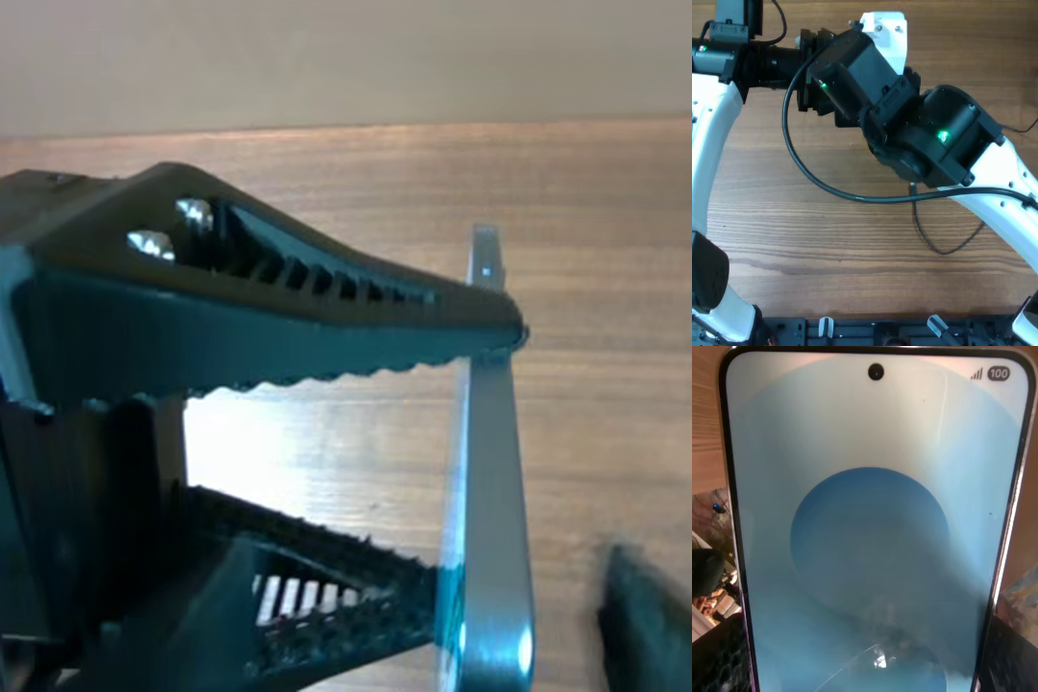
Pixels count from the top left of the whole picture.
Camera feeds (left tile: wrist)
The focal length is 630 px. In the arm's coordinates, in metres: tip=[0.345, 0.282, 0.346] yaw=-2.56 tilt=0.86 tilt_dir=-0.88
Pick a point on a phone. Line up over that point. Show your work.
Phone: pixel (491, 615)
Going straight down, the gripper lands at: (496, 614)
Offset right in the picture ≈ 0.010 m
Offset up in the picture ≈ -0.007 m
Picture right, in the arm's axes = (cos(yaw), sin(yaw)) = (cos(-2.56), sin(-2.56)) = (-0.836, -0.549)
Picture up, in the arm's axes = (-sin(yaw), cos(yaw)) = (0.549, -0.836)
Move = offset right · picture right + offset up · picture up = 0.010 · (-0.836, -0.549) + (-0.007) · (0.549, -0.836) = (-0.012, 0.000) m
Target = tip + move = (0.345, 0.282) + (-0.012, 0.000) = (0.333, 0.282) m
Length of the move = √((-0.012)² + 0.000²) = 0.012 m
Lined up before moving (within 0.02 m)? 0.012 < 0.02, so yes
